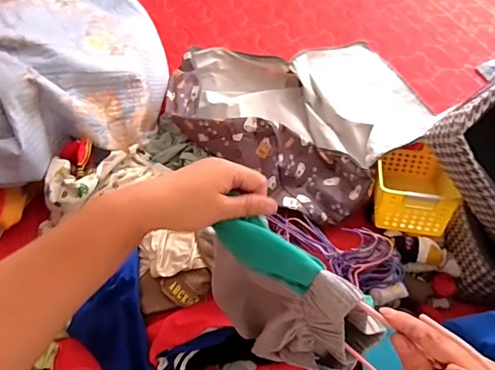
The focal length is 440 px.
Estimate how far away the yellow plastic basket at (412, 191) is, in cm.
110.9
